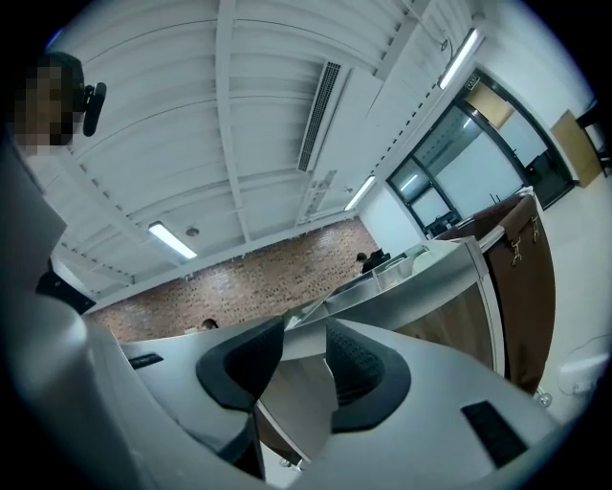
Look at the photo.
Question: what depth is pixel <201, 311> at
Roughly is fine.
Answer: Approx. 3.0 m.

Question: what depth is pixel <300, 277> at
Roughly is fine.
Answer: Approx. 3.9 m.

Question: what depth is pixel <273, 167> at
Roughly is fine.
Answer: Approx. 2.4 m.

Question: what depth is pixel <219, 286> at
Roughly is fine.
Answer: Approx. 3.4 m.

